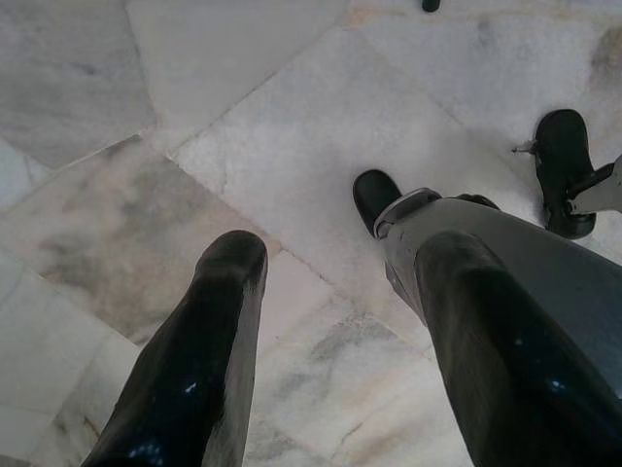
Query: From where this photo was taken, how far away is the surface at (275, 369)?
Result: around 66.0 cm
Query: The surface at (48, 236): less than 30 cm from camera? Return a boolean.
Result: false
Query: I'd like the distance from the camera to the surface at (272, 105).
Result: around 56.2 cm
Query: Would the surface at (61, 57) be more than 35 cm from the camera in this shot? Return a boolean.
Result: true
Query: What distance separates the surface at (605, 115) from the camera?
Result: around 55.5 cm
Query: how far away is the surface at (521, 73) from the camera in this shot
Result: around 54.7 cm
